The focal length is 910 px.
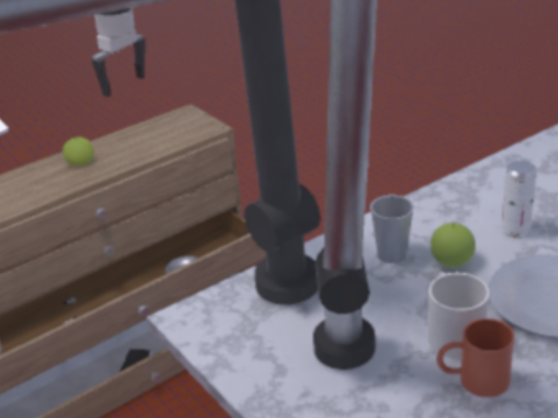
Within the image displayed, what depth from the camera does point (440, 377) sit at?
4.273ft

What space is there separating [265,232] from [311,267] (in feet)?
0.420

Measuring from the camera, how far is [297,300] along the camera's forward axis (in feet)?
4.791

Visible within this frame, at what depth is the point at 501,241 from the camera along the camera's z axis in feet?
5.153

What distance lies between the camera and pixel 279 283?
1460 mm

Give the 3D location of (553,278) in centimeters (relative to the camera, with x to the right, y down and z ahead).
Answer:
(45.6, 11.7, 146.5)

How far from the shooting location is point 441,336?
52.01 inches

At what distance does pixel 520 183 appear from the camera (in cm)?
150.8

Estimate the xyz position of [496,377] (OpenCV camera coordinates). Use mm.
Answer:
(303, 236, 1241)

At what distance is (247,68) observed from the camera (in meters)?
1.284

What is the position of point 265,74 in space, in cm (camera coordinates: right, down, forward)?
(-1.7, -18.8, 127.8)

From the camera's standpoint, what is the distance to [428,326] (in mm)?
1350

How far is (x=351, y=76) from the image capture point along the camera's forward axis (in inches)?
42.96

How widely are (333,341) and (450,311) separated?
17.8cm
